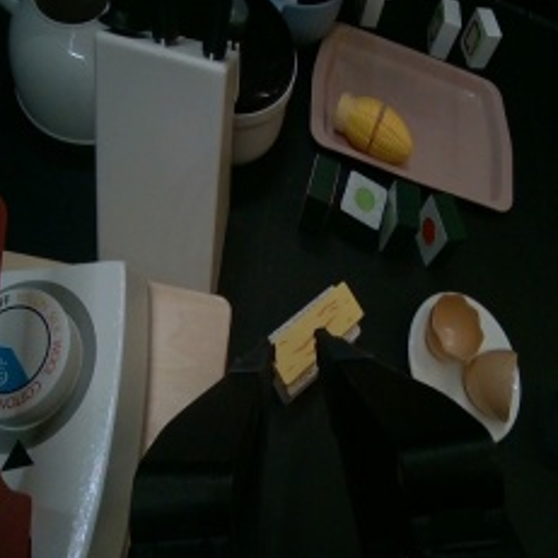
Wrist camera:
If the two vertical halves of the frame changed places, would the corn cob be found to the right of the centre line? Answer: no
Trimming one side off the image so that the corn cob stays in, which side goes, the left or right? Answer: left
